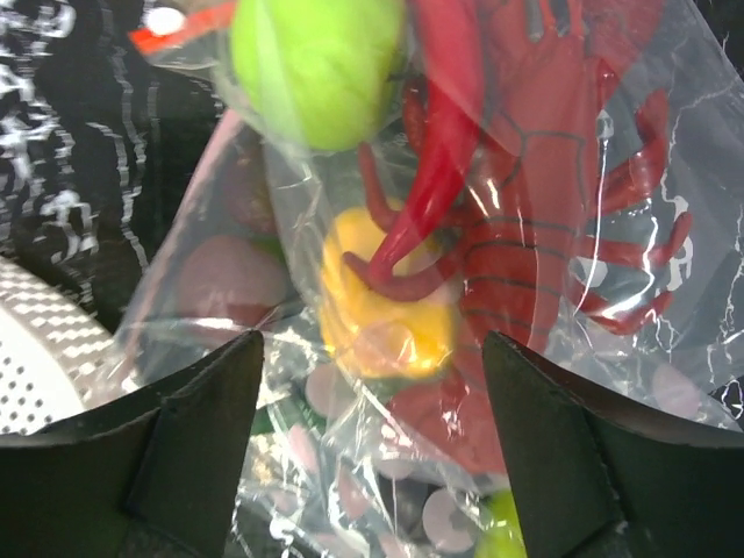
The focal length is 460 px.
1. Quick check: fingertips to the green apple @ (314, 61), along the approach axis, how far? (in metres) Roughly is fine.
0.10
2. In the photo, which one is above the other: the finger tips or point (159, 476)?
the finger tips
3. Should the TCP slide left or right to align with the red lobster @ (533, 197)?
right
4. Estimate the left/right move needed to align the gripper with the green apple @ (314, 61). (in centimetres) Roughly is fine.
left 2
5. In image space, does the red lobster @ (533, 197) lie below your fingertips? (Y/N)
N
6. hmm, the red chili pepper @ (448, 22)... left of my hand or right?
right
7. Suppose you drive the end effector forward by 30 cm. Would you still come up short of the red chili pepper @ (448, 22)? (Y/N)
N
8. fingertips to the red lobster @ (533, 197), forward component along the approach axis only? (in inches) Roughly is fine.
2
